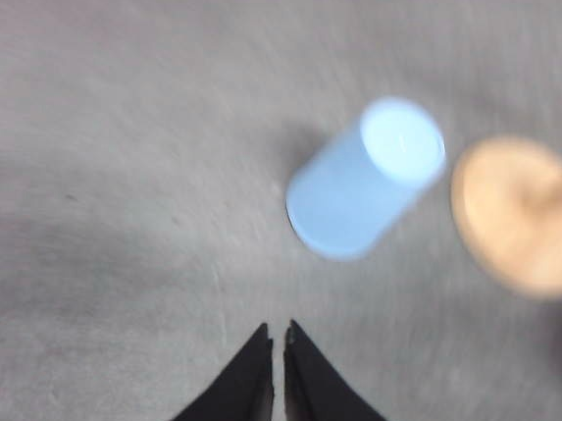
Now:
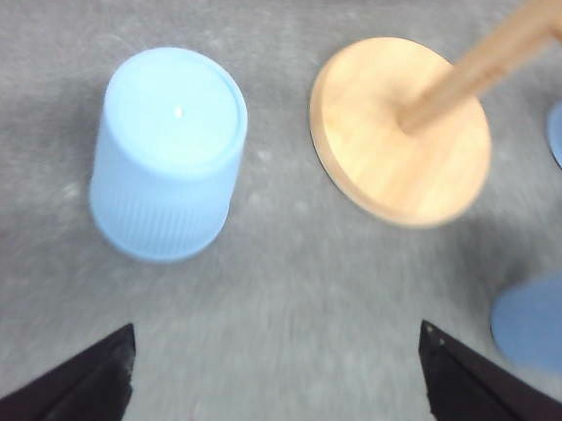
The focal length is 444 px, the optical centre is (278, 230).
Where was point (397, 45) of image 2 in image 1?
[529, 147]
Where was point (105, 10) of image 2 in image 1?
[321, 79]
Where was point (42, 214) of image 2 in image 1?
[255, 198]
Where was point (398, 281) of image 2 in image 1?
[504, 327]
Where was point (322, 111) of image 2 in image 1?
[463, 179]
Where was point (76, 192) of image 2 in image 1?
[278, 190]
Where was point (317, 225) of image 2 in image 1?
[444, 263]
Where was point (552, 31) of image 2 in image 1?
out of view
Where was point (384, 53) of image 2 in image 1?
[518, 151]
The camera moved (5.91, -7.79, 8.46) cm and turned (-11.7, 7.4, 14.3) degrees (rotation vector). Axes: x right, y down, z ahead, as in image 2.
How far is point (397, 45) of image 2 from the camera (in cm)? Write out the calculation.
Same point in image 1: (529, 147)
Lens distortion: small
Without the rotation = (529, 147) rotated by (11.7, -7.4, -14.3) degrees = (434, 2)
Parallax in y = 2 - 45 = -43 px
Pixels from centre = 2 - 230 = -228 px
Depth = (focal length * move down - pixels from centre * move ahead) / parallax = (444 * (-7.79) - (-228) * 8.46) / (-43) = (-3458.76 - (-1928.88)) / (-43) = -1529.88 / (-43) = 35.6 cm
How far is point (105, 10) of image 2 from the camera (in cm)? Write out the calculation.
Same point in image 1: (321, 79)
Lens distortion: small
Without the rotation = (321, 79) rotated by (11.7, -7.4, -14.3) degrees = (211, -30)
Parallax in x = 211 - 105 = 106 px
Pixels from centre = 211 - 278 = -67 px
Depth = (focal length * move right - pixels from centre * move ahead) / parallax = (444 * 5.91 - (-67) * 8.46) / 106 = (2624.04 - (-566.82)) / 106 = 3190.86 / 106 = 30.1 cm
